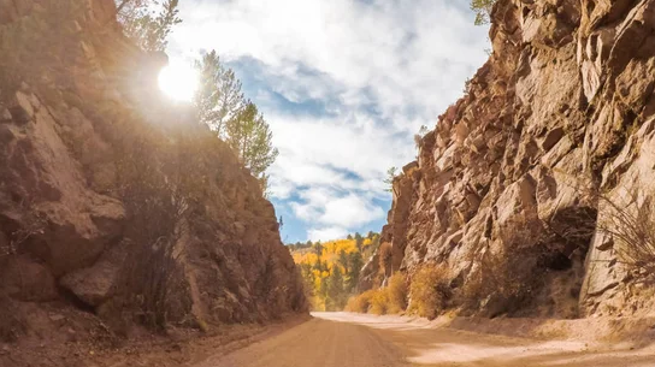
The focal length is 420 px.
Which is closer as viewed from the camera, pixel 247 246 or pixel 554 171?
pixel 554 171

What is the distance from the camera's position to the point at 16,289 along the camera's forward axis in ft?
29.0

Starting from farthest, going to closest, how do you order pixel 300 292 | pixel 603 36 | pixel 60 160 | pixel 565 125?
pixel 300 292 → pixel 565 125 → pixel 603 36 → pixel 60 160

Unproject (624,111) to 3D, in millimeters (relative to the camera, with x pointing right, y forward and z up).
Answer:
(11968, 16571, 2910)

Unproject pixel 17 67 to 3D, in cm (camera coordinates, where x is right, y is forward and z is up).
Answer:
(-777, 1076, 290)

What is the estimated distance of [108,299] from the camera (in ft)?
35.3

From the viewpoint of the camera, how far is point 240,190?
32367mm

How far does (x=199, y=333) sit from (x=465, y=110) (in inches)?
1400

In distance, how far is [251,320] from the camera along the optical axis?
21.2 meters

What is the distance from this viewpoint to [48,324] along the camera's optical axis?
29.5 ft

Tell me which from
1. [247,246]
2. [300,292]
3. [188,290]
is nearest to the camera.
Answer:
[188,290]

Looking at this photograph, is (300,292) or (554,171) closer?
(554,171)

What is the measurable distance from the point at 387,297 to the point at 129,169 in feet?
137

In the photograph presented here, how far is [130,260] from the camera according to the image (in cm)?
1171

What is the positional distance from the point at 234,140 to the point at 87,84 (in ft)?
85.6

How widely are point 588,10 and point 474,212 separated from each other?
1721cm

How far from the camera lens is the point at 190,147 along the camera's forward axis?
23475 mm

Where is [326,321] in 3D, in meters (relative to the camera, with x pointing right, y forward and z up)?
(-0.03, 35.58, -11.72)

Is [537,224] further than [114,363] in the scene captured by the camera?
Yes

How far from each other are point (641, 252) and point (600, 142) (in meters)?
7.94

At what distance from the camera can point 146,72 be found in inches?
827

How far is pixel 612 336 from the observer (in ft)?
39.6

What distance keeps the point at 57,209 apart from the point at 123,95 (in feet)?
27.4
